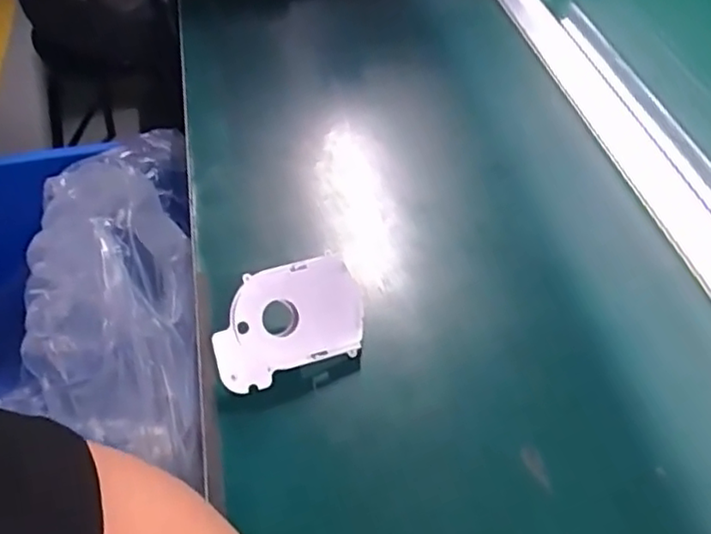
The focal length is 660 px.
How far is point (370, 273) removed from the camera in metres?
0.49

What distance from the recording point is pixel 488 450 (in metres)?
0.40

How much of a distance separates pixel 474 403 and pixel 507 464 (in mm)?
41

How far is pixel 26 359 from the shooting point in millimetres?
553

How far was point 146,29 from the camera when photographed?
1.08 m

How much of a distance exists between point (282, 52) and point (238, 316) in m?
0.49

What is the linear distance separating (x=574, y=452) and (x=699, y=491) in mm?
68

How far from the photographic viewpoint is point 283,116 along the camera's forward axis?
0.85m

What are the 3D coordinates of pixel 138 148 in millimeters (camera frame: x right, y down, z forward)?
(-245, -133, 718)

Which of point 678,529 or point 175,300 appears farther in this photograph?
point 175,300

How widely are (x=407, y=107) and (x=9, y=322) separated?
2.043 feet

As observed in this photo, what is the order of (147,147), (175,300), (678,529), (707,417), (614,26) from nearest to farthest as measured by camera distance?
(678,529)
(707,417)
(175,300)
(147,147)
(614,26)

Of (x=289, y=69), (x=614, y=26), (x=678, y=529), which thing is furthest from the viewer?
(x=614, y=26)

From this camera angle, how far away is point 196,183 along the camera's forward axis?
54.1cm

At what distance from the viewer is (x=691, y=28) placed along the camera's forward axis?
3.244 feet

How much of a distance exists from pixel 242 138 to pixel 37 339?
15.34 inches

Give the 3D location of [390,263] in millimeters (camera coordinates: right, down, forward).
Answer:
(25, -3, 488)

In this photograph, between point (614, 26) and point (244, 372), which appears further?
point (614, 26)

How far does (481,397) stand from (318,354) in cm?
10.6

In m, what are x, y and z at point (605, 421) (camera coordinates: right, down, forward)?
(0.153, 0.095, 0.423)

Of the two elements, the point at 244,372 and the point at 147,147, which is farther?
the point at 147,147

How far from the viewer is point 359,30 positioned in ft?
2.64

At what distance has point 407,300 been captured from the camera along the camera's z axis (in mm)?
471
